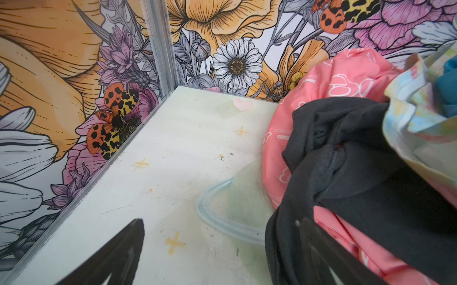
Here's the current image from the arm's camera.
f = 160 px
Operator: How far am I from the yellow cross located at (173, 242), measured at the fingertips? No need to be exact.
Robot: 14 centimetres
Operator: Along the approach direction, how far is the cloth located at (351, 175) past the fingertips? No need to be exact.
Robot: 6 centimetres
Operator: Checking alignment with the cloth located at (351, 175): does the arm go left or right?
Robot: right
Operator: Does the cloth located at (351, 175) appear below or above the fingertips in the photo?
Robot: above
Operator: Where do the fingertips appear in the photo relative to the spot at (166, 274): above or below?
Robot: above
